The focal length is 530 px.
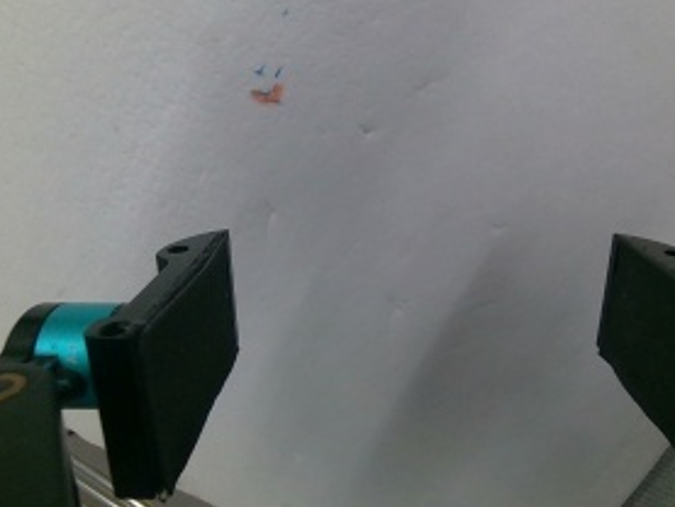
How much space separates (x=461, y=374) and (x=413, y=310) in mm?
24

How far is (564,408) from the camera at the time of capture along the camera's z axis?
153 mm

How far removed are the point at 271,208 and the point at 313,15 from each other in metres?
0.056

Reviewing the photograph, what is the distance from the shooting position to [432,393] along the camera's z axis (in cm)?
16.2

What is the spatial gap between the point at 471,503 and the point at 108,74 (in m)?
0.175

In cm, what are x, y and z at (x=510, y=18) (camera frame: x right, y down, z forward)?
(4.5, -6.1, 13.4)

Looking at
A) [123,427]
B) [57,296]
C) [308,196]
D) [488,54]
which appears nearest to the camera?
[123,427]

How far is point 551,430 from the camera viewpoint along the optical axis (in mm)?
155

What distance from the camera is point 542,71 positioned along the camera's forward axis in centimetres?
13.4

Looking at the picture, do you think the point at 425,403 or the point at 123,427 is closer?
the point at 123,427

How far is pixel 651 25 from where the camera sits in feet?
0.413

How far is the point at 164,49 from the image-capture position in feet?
0.522

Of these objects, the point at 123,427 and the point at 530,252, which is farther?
the point at 530,252

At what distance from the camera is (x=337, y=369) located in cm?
16.8

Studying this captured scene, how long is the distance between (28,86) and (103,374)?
0.465 ft

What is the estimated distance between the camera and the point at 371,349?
0.536ft

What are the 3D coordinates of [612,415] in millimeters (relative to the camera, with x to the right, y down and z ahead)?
(80, 47, 150)

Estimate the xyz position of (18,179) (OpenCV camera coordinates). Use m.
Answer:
(-0.107, -0.025, 0.181)

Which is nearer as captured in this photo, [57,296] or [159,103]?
[159,103]

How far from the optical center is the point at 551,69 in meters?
0.134

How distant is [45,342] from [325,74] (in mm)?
102

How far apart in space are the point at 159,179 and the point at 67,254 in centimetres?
4.5

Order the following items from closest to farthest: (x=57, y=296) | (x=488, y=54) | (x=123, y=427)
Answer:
(x=123, y=427) < (x=488, y=54) < (x=57, y=296)
